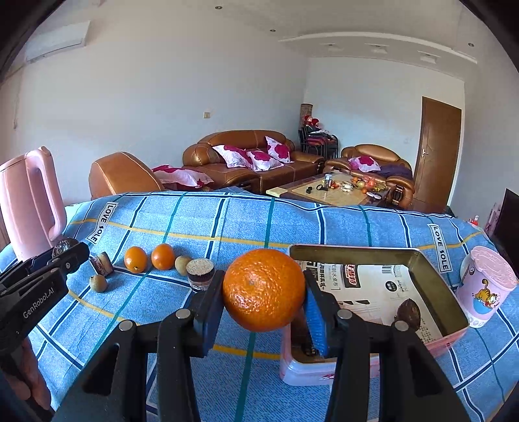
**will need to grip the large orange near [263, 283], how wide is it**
4 cm, roughly.

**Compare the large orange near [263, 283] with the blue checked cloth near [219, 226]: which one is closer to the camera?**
I'd say the large orange.

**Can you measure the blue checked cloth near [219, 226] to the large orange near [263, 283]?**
Roughly 21 cm in a straight line.

